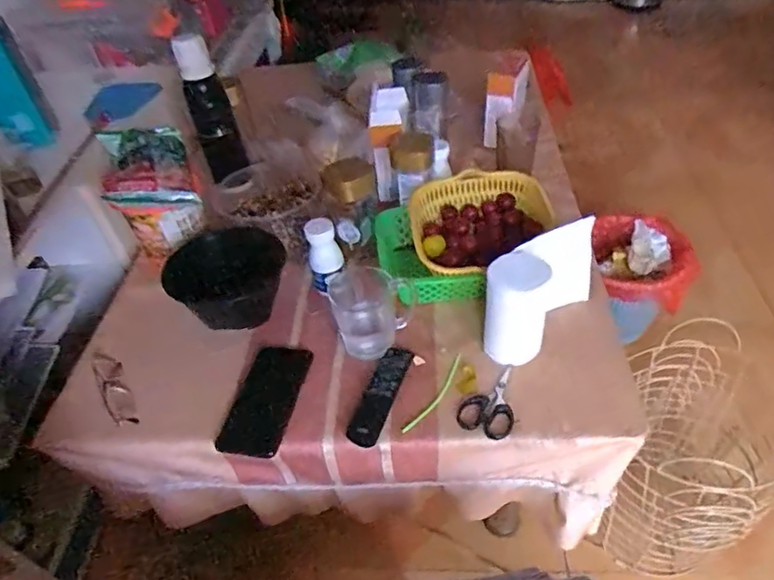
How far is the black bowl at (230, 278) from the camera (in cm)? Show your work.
Edges: (160, 276), (281, 276)
Physical span across the view ≈ 17.1 cm
Span in pixels = 281 - 160 = 121 px
Focal length ≈ 540 px
Depth = focal length · physical span / span in pixels = 540 · 17.1 / 121 = 76.3 cm
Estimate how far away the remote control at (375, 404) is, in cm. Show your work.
Edges: (402, 348), (357, 446)
Physical span across the view ≈ 13.2 cm
Span in pixels = √((402 - 357)² + (446 - 348)²) = 108 px
Depth = focal length · physical span / span in pixels = 540 · 13.2 / 108 = 66.0 cm
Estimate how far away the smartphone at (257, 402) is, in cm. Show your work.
Edges: (287, 346), (243, 456)
Physical span across the view ≈ 14.9 cm
Span in pixels = √((287 - 243)² + (456 - 346)²) = 118 px
Depth = focal length · physical span / span in pixels = 540 · 14.9 / 118 = 68.2 cm
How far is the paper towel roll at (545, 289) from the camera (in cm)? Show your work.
Edges: (593, 216), (493, 362)
Physical span across the view ≈ 22.8 cm
Span in pixels = √((593 - 493)² + (362 - 216)²) = 177 px
Depth = focal length · physical span / span in pixels = 540 · 22.8 / 177 = 69.6 cm
